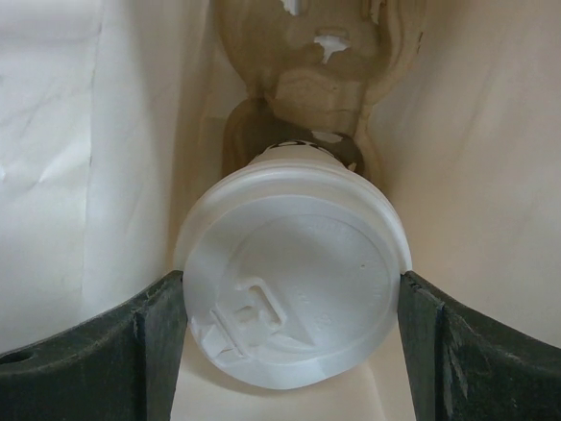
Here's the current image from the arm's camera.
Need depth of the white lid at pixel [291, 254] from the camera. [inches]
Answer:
5.6 inches
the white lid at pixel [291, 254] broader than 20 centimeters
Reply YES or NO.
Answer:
NO
